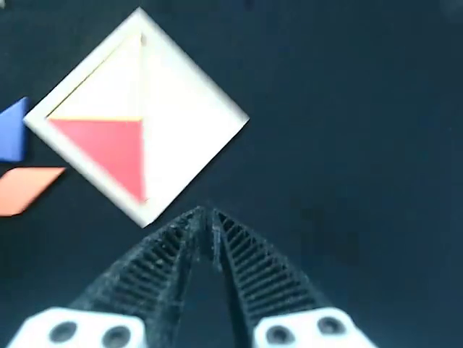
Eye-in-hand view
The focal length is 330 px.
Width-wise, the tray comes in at 4.8in.
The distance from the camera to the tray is 10.7in.
